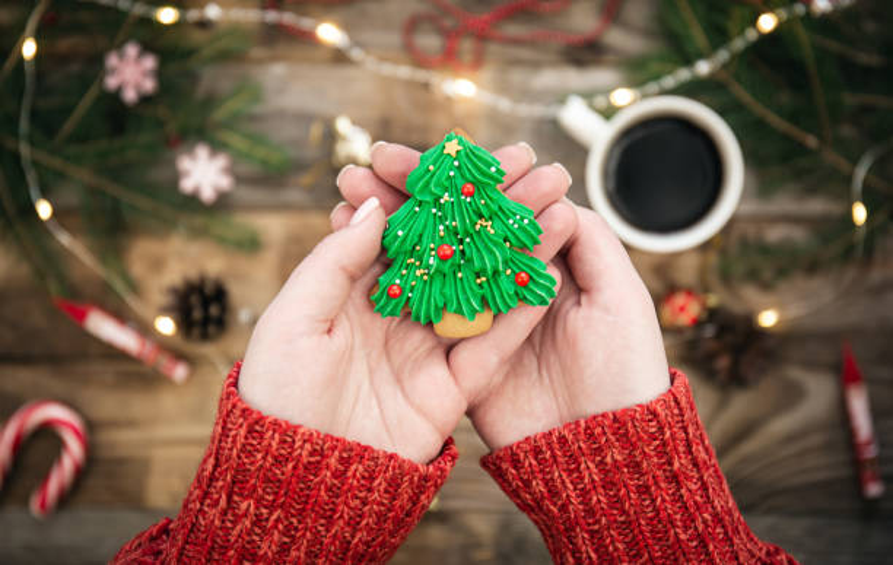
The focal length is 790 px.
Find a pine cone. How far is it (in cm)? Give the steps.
Location: (199, 307)
Edge pixels: (191, 279), (207, 339)
Apparent size = √((207 − 191)² + (339 − 279)²) = 62 px
True size ≈ 3.8 cm
Depth = focal length × true size ÷ apparent size = 790 × 3.8 ÷ 62 = 48.4 cm
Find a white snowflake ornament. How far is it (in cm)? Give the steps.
Location: (130, 72)
Edge pixels: (126, 43), (136, 102)
Apparent size = √((136 − 126)² + (102 − 43)²) = 60 px
True size ≈ 3.8 cm
Depth = focal length × true size ÷ apparent size = 790 × 3.8 ÷ 60 = 50.0 cm
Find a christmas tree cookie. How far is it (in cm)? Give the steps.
Location: (460, 246)
Edge pixels: (457, 133), (463, 336)
Apparent size = √((463 − 457)² + (336 − 133)²) = 203 px
True size ≈ 9.4 cm
Depth = focal length × true size ÷ apparent size = 790 × 9.4 ÷ 203 = 36.6 cm
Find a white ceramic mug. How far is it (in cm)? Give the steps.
Location: (639, 114)
Edge pixels: (561, 110), (734, 210)
Apparent size = √((734 − 561)² + (210 − 110)²) = 200 px
True size ≈ 11.0 cm
Depth = focal length × true size ÷ apparent size = 790 × 11.0 ÷ 200 = 43.5 cm
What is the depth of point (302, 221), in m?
0.500
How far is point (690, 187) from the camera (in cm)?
45.2
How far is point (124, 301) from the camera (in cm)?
50.7
